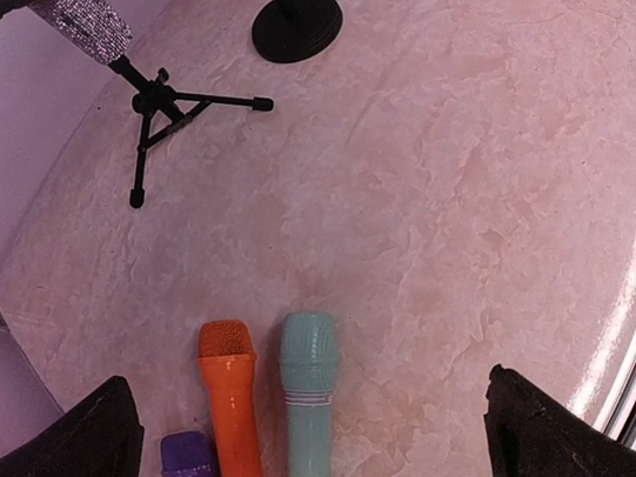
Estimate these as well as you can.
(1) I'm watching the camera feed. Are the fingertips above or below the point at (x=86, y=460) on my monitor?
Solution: above
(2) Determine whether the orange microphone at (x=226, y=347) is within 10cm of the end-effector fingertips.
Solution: no
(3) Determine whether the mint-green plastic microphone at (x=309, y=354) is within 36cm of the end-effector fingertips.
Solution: yes
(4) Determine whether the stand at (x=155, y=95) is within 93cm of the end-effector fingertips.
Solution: yes
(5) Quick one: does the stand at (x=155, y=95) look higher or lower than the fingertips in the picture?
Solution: higher
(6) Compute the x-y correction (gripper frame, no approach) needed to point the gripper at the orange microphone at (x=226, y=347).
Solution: left by 6.3cm / down by 15.2cm
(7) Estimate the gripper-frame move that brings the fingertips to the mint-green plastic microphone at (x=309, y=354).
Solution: right by 0.2cm / down by 14.2cm / forward by 14.5cm
